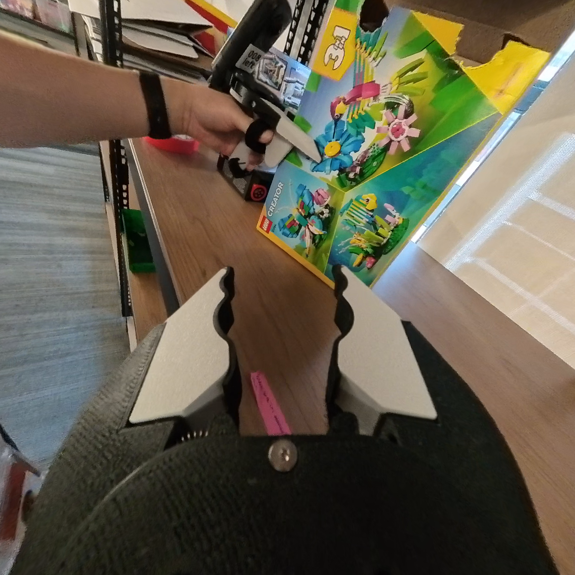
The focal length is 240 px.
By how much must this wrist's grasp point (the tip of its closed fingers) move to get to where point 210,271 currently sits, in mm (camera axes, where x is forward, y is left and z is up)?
(113, 84, 5)

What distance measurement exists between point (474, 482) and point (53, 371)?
63.51 inches

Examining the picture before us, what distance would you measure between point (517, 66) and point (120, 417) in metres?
0.312

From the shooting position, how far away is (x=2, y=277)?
4.473 feet

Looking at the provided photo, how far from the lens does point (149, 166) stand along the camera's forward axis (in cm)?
40.0

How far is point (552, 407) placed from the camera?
316 mm

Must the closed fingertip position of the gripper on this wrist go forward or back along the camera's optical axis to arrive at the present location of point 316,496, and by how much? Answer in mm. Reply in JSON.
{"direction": "back", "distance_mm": 109}

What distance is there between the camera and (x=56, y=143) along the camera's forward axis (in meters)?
0.278

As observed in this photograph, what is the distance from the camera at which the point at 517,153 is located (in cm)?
47.3

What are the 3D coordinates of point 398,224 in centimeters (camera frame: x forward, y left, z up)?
(25.9, -11.9, 6.8)

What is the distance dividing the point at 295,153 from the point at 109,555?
336mm

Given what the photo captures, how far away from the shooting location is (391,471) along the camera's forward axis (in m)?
0.048

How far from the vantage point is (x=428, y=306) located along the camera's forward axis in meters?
0.402

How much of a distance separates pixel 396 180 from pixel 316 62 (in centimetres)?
15.2

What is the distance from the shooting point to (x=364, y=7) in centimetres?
21.6

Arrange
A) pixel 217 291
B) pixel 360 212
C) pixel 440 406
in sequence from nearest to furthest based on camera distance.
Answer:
pixel 440 406
pixel 217 291
pixel 360 212

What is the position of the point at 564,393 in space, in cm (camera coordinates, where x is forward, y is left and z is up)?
(35.5, -40.7, -15.6)

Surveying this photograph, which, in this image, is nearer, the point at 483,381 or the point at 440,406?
the point at 440,406

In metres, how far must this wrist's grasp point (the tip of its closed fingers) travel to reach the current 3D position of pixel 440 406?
0.109

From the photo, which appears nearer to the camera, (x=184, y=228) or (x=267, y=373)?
(x=267, y=373)

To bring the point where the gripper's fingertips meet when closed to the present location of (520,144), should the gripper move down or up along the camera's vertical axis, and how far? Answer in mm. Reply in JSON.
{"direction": "up", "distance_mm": 265}

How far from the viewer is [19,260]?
147.6 cm

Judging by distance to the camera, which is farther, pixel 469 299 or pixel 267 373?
pixel 469 299

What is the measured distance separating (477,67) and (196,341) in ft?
0.930

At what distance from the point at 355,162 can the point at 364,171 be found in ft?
0.049

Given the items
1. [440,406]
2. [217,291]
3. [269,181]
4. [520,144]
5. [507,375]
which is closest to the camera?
[440,406]

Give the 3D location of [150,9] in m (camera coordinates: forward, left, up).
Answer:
(0.809, 0.460, 0.933)
